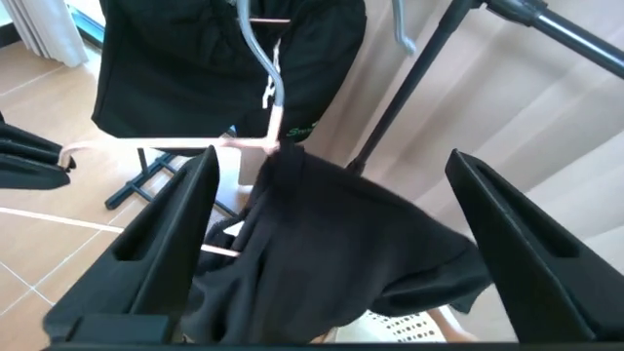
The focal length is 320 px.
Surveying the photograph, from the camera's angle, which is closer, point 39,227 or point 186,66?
point 186,66

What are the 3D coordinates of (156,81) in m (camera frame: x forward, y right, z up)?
(0.545, -0.269, 0.163)

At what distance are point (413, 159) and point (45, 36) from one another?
2.058 meters

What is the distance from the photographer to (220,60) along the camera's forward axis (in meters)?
0.521

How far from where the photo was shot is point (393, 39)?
0.669 metres

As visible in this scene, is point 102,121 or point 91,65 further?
point 91,65

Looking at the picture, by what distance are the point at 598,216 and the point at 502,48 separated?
0.456 metres

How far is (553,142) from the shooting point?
653 mm

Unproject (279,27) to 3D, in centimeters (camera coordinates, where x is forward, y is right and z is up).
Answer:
(54.8, -5.6, 25.7)

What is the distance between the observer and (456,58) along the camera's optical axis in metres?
0.648

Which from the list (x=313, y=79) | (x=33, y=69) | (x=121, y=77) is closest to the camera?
(x=121, y=77)

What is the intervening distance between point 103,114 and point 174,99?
0.132m

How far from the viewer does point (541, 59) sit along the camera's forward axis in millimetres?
569

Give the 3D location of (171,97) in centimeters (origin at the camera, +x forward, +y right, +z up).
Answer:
(59.2, -26.4, 14.6)

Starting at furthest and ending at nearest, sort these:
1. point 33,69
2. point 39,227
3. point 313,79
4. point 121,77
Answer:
point 33,69 → point 39,227 → point 313,79 → point 121,77

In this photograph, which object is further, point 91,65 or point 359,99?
point 91,65

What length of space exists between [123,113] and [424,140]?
70.1cm

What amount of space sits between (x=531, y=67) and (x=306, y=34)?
0.424 meters

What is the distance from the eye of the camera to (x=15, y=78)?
65.48 inches

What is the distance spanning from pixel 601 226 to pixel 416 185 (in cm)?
43.1

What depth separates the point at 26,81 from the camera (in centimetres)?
167.2

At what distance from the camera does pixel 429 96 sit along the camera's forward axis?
74.1 cm

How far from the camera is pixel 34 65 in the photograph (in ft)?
5.727
